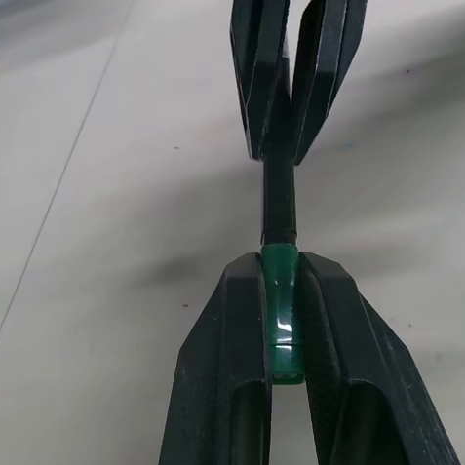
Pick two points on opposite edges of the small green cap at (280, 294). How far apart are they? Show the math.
Actual size ≈ 3.3 cm
Opposite edges: (278, 243), (284, 384)
Size in the image = √((284 − 278)² + (384 − 243)²) = 141 px
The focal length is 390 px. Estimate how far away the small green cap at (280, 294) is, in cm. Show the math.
Distance from the camera = focal length × actual size ÷ size in the image = 390 × 3.3 ÷ 141 = 9.1 cm
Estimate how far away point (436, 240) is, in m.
0.172
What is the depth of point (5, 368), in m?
0.210
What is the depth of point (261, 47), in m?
0.096
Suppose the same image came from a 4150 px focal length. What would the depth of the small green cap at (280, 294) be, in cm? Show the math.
Distance from the camera = focal length × actual size ÷ size in the image = 4150 × 3.3 ÷ 141 = 97.1 cm
